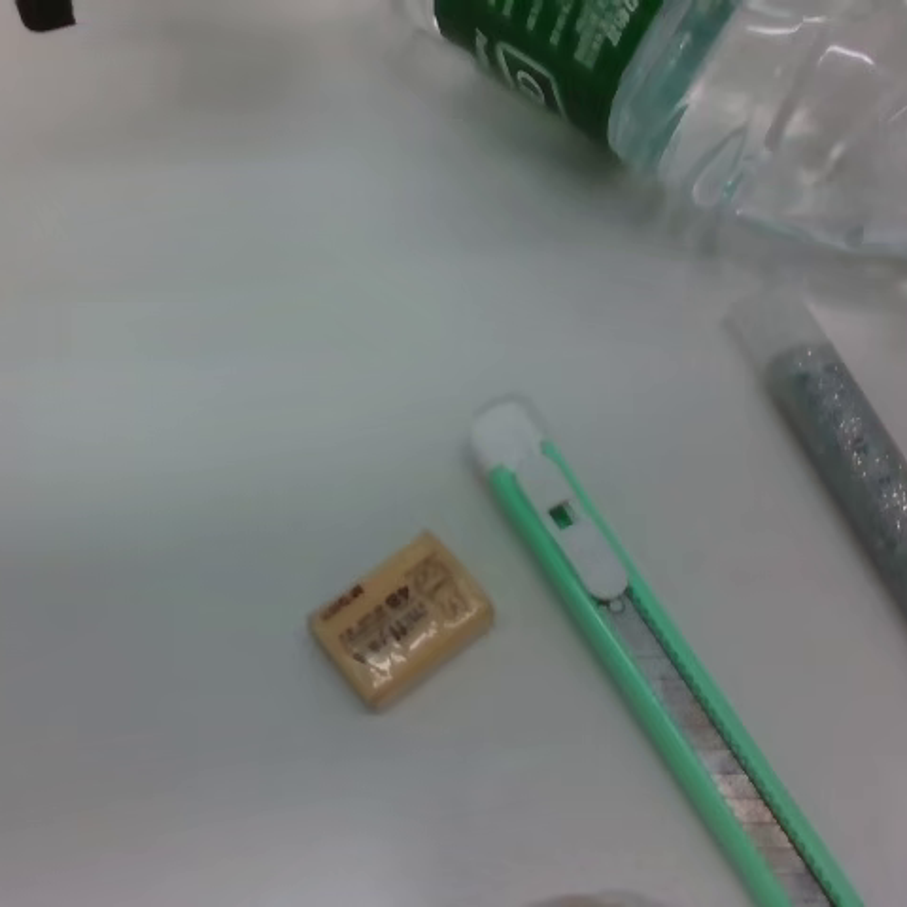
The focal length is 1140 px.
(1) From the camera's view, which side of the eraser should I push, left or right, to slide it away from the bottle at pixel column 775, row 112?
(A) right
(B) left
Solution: A
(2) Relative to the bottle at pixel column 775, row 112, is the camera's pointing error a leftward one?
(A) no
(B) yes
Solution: B
